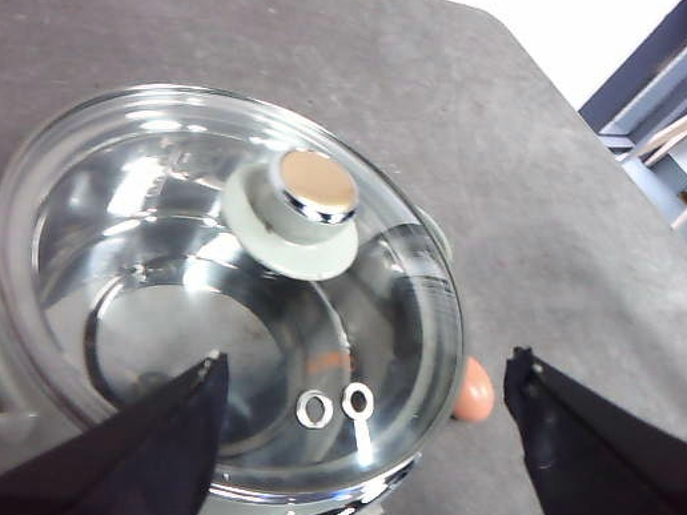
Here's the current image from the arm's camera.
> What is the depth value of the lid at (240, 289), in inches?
16.3 inches
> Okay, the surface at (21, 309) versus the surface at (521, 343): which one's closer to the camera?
the surface at (21, 309)
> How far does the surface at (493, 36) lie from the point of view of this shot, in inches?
41.0 inches
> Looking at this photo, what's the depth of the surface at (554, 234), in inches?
28.9 inches
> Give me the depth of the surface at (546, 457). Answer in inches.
4.3 inches
